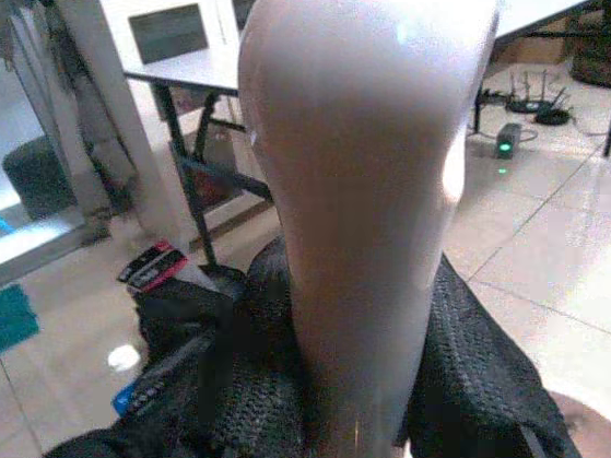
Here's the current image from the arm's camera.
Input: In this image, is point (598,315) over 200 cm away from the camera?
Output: Nope
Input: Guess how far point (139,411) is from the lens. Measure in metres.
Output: Roughly 0.797 m
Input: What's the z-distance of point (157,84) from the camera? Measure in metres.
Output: Roughly 0.970 m
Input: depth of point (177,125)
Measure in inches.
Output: Roughly 41.2 in
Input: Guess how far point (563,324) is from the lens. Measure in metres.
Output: Roughly 1.017 m
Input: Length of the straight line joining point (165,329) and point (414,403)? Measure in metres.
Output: Roughly 0.917 m
